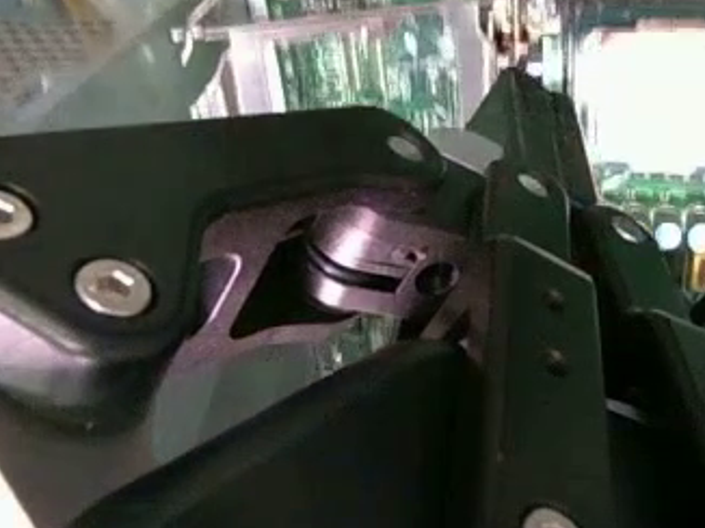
1. Estimate how far from the lens the cpu at column 669, row 89 is. Report lengths in centimetres.
Looks like 16.5 centimetres.
2. Estimate how far from the lens the spot at column 584, row 193 is. Report lengths in centimetres.
Looks like 13.4 centimetres.
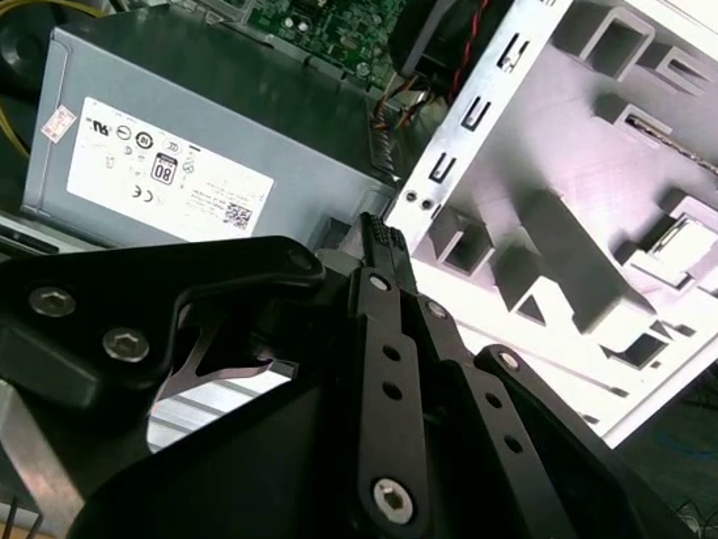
3. Estimate how far from the lens the cpu at column 692, row 242 is. Report lengths in centimetres.
Looks like 38.2 centimetres.
4. Estimate how far from the lens the spot at column 220, row 37 is. Report lengths in centimetres.
Looks like 28.1 centimetres.
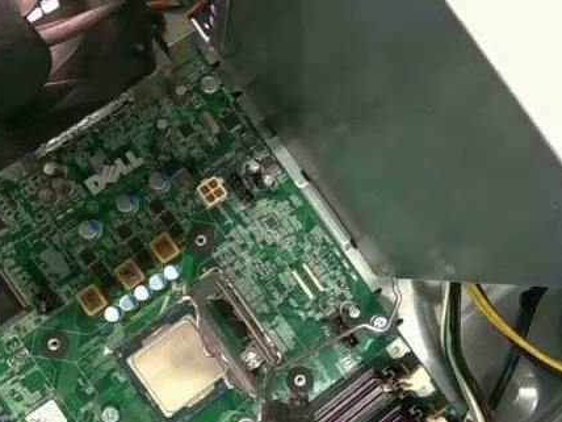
5. Estimate how far from the lens the grey power supply at column 468, row 67 is. Report lengths in centimetres.
Looks like 10.7 centimetres.
6. Estimate how far from the lens the spot at column 503, row 117 is. Report lengths in centimetres.
Looks like 10.7 centimetres.
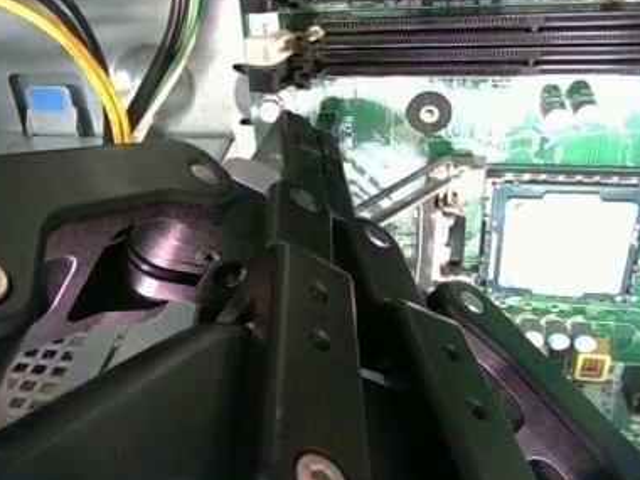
7. Estimate how far from the lens the cpu at column 566, row 241 is. Report lengths in centimetres.
Looks like 19.1 centimetres.
8. Estimate how far from the lens the spot at column 280, row 106 is. Report lengths in centimetres.
Looks like 18.5 centimetres.
